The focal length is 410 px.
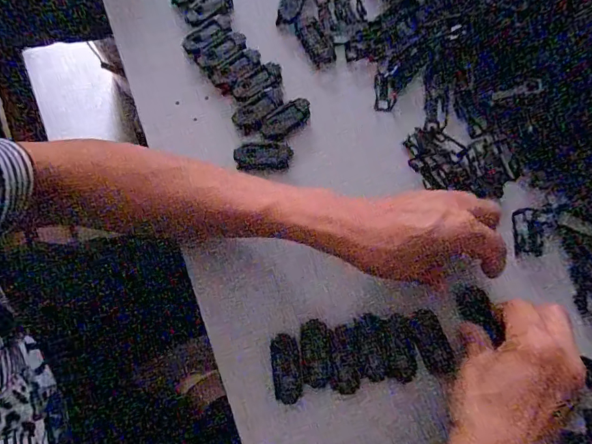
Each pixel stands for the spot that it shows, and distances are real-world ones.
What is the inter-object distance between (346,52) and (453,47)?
9.6cm

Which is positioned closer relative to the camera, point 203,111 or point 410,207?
point 410,207

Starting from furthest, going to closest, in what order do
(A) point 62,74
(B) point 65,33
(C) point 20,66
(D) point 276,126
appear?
(A) point 62,74 > (C) point 20,66 > (B) point 65,33 > (D) point 276,126

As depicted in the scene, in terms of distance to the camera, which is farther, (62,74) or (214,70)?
(62,74)

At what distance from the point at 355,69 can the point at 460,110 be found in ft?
0.338

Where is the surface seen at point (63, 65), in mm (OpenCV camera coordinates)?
(-507, -339, 865)

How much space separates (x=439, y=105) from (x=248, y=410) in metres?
0.311

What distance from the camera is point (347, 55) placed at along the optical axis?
0.395 metres

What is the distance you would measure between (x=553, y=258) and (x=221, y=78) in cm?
33.0

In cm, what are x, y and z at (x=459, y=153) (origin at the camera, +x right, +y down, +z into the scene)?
(14.7, -6.2, 37.6)

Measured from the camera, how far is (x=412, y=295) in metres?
0.323

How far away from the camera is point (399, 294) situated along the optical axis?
327 millimetres

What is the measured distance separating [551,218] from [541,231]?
14mm

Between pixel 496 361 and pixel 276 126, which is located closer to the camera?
pixel 496 361

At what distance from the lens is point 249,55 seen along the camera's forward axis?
0.378 m

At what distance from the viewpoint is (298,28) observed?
1.284 feet

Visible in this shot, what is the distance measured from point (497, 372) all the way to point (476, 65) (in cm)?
26.4

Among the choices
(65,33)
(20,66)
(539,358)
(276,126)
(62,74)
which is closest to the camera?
(539,358)

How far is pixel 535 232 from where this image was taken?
0.363 metres

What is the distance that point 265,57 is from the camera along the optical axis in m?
0.378

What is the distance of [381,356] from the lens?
1.062ft

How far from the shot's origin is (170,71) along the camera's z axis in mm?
375

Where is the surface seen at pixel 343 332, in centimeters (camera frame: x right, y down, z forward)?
(3.8, 8.8, 32.8)
